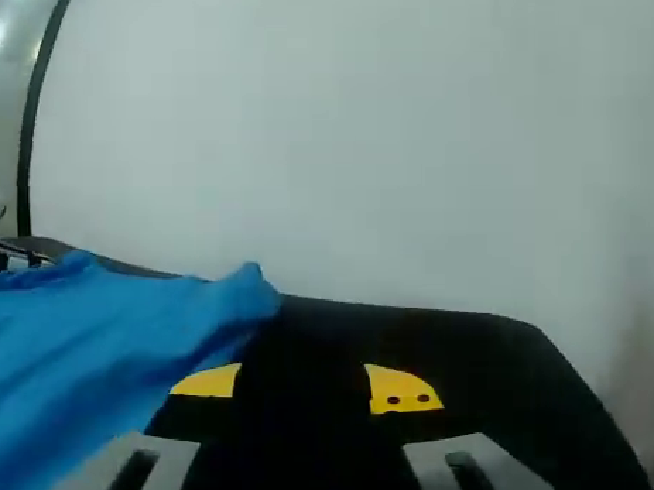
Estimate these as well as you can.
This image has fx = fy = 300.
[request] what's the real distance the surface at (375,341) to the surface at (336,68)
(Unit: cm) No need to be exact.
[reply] 30 cm
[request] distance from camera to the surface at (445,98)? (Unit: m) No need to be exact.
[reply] 0.29 m
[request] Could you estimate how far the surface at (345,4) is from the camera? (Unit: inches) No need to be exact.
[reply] 12 in
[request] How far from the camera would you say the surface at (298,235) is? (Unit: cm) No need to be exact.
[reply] 36 cm
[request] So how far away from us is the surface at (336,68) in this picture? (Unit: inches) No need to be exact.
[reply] 12 in
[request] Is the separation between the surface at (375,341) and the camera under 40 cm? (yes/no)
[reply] yes
